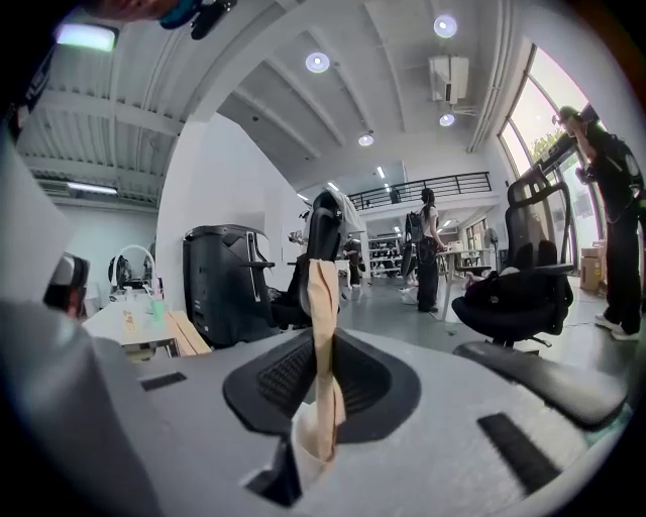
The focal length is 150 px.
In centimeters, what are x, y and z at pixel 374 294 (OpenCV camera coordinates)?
(109.9, 86.1, 315.0)

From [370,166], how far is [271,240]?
5626 mm

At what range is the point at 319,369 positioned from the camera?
0.313 ft

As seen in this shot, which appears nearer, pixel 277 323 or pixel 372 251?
pixel 277 323

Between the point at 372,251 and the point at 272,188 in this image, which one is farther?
the point at 372,251

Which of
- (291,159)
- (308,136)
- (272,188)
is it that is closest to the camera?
(272,188)

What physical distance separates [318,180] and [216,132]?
5478mm

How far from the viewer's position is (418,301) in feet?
6.014

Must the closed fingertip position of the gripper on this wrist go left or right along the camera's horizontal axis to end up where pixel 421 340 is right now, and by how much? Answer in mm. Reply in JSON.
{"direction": "right", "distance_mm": 844}

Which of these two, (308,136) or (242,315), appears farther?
(308,136)

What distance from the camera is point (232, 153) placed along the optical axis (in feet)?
7.200

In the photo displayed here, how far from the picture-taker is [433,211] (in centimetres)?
159.8

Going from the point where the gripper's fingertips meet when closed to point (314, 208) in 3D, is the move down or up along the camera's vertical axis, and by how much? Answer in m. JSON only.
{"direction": "up", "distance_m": 0.323}

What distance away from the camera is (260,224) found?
2765 millimetres

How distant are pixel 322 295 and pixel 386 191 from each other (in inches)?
252.90

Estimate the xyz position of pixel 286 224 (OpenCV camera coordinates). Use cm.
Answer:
(-61.2, -48.3, 239.1)

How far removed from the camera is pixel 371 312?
6.705 ft

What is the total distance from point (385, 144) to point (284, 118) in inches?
153.00

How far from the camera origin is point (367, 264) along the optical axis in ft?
17.213

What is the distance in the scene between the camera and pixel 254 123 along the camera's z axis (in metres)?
3.980

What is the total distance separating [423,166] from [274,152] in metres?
5.843

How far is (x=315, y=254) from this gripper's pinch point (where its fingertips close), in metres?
0.711

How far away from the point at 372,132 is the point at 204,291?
6.627 metres

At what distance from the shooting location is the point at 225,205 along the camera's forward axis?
2.046m

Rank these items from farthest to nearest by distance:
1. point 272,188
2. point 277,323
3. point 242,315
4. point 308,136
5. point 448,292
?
point 308,136
point 272,188
point 448,292
point 242,315
point 277,323

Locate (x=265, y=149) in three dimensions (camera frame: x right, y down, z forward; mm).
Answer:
(-2356, -4242, 5247)

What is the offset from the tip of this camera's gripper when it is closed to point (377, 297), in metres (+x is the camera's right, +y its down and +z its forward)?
(1.057, 0.798, 2.775)
